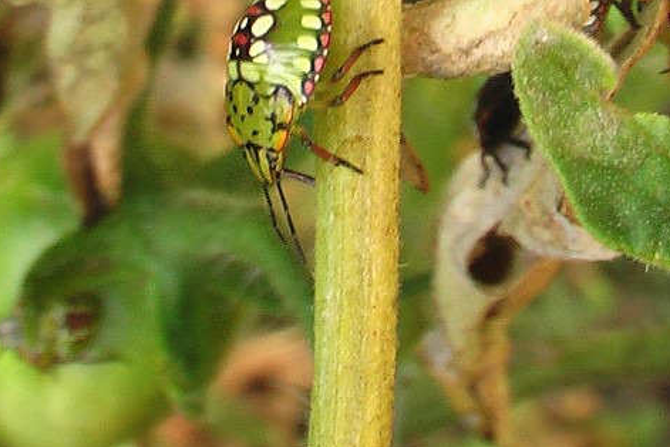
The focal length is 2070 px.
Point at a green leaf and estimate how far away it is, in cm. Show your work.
Location: (197, 271)
Edge pixels: (105, 217), (307, 330)
Span in the image = sqrt((307 - 105)^2 + (330 - 217)^2) = 231 px
Actual span ≈ 1.5 cm
Depth = focal length * actual span / span in the image = 2070 * 1.5 / 231 = 13.4 cm
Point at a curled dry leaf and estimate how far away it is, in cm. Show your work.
Location: (494, 275)
Edge pixels: (460, 412), (534, 153)
Span in the image = sqrt((534 - 460)^2 + (412 - 153)^2) = 269 px
Actual span ≈ 1.5 cm
Depth = focal length * actual span / span in the image = 2070 * 1.5 / 269 = 11.5 cm
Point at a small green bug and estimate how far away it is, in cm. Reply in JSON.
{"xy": [283, 86], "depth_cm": 11.0}
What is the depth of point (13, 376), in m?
0.142
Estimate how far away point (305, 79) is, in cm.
10.9
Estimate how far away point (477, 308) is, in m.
0.119
